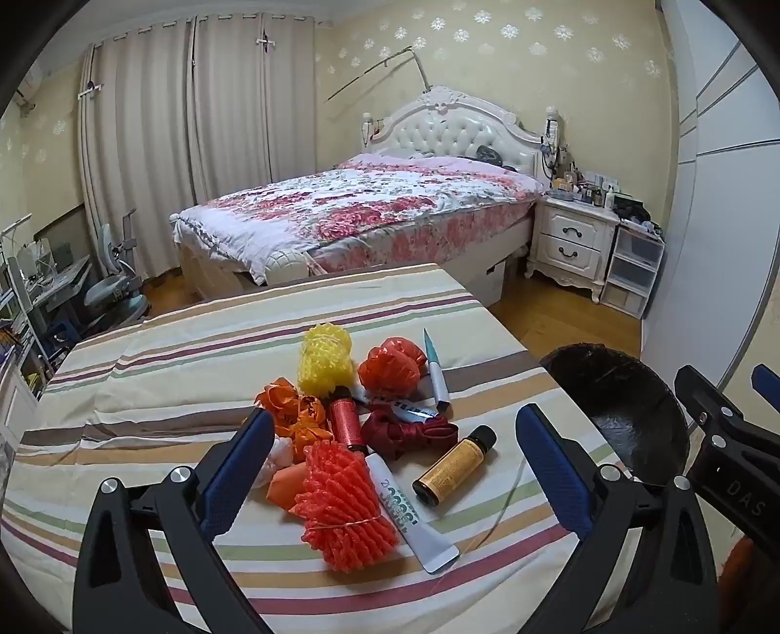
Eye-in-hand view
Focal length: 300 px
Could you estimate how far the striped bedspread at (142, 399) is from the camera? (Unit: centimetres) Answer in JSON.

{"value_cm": 25.3}

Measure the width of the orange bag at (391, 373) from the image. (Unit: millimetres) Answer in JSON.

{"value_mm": 46}

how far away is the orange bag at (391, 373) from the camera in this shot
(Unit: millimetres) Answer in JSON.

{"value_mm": 236}

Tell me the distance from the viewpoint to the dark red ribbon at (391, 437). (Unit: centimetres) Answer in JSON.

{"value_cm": 21.0}

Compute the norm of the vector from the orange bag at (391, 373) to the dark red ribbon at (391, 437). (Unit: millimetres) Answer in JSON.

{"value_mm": 51}

